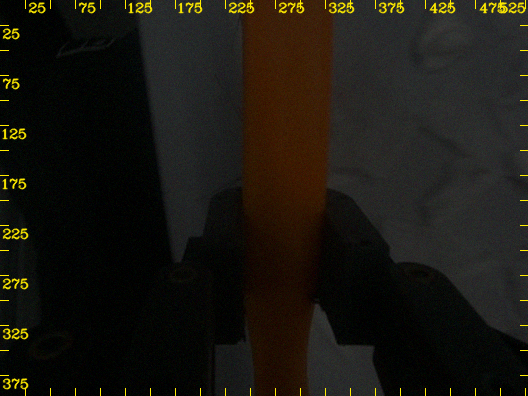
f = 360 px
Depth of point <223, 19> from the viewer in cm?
21.5cm.
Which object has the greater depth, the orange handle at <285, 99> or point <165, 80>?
Point <165, 80>.
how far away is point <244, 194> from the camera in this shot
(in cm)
9.4cm.
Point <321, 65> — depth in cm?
8.5cm.
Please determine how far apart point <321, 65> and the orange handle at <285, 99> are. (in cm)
1.2cm.
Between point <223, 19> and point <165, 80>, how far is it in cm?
5.1cm.
